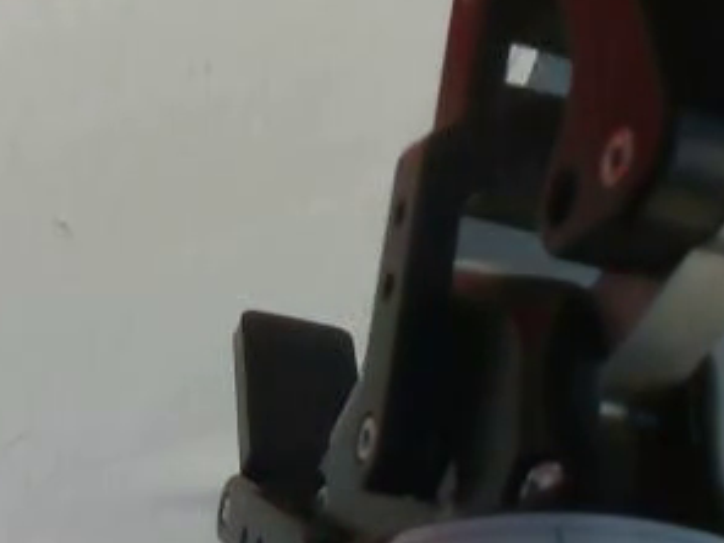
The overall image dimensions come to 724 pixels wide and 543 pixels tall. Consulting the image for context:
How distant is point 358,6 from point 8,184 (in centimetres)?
17.6

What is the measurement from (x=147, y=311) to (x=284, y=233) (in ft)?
0.266

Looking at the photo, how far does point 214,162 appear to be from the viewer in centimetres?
65.4

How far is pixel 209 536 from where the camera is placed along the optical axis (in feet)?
2.913

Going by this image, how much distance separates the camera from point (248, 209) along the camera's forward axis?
69.3 cm

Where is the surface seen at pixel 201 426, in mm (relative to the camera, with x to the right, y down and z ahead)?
(-86, 84, 795)

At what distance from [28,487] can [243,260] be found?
15.6 cm

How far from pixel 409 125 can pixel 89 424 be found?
0.708 feet

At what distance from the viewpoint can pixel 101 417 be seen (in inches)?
28.48

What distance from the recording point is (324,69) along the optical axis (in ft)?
2.175

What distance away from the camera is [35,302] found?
63.1cm

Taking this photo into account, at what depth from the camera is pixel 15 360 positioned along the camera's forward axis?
64.8 centimetres

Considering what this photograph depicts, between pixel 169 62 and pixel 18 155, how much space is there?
0.073 meters

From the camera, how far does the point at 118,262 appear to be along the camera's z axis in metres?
0.653

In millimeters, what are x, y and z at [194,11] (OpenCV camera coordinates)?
(-66, -102, 583)

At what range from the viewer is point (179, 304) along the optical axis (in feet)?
2.318

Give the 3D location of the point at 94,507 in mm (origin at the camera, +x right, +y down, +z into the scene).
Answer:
(-141, 125, 775)

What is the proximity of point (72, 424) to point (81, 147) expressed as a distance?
176mm
